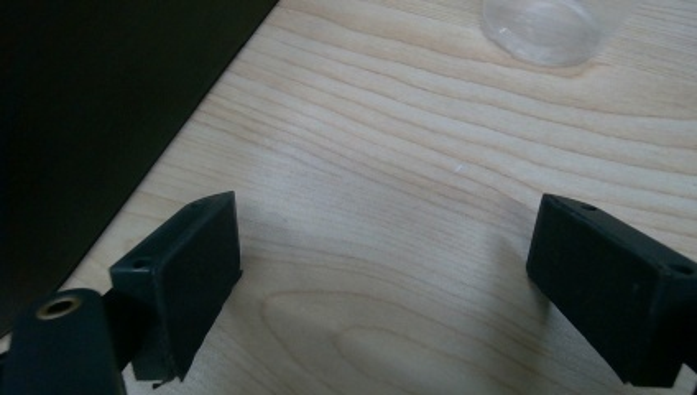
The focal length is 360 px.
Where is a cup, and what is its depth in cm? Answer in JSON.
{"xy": [553, 32], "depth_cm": 14.5}
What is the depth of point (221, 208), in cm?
7.9
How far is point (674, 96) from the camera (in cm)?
12.9
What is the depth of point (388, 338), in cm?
9.2
